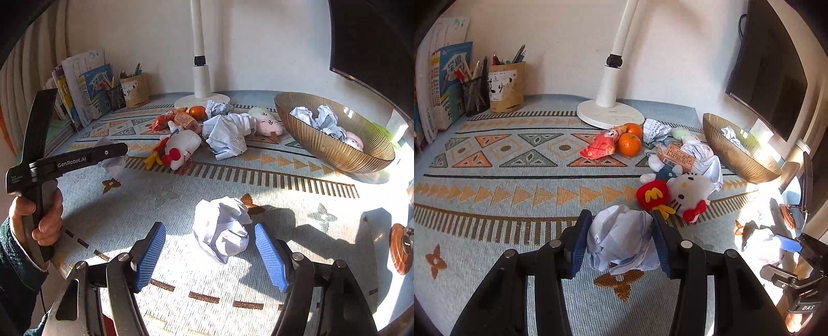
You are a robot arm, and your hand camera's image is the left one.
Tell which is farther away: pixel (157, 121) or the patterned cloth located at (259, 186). pixel (157, 121)
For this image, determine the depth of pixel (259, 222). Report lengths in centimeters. about 16.2 cm
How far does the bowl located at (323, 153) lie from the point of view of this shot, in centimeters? about 17.4 cm
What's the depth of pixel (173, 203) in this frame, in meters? about 0.187 m
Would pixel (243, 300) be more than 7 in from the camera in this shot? no
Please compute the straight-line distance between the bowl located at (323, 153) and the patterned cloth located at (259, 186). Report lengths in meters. about 0.106 m
